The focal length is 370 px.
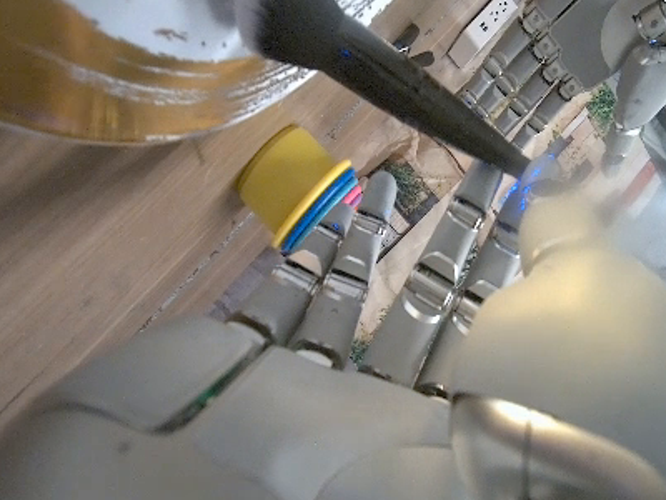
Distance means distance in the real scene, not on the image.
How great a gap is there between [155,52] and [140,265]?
160 mm

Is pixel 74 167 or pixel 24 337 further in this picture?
pixel 24 337

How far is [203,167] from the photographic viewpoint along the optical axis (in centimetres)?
22.2

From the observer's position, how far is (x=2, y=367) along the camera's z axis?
0.205m

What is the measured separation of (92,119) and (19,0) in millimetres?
27

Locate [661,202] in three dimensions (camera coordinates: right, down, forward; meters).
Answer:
(0.842, -0.117, 0.815)

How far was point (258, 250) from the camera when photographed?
62.7 cm

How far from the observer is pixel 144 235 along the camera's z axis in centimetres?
22.5

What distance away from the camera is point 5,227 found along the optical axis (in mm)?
137

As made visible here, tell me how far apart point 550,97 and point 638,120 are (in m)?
0.078

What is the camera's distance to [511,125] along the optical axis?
357 mm

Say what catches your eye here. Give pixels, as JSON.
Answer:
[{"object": "brush", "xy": [367, 67]}]

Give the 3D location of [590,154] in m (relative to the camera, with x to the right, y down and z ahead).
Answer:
(0.597, -0.208, 0.778)

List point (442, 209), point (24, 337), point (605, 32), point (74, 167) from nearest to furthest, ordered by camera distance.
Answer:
point (74, 167) < point (24, 337) < point (605, 32) < point (442, 209)

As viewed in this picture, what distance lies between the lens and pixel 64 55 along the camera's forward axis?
0.097 meters

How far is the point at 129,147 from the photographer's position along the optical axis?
0.511 feet

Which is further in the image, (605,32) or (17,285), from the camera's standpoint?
(605,32)

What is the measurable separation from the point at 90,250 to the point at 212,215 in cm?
10.9
